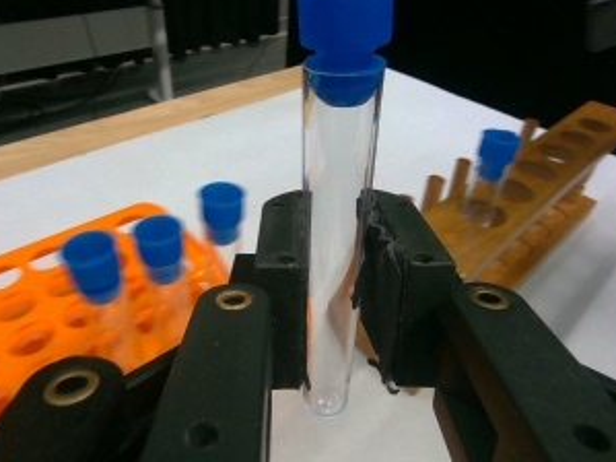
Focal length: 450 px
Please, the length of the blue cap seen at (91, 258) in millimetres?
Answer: 22 mm
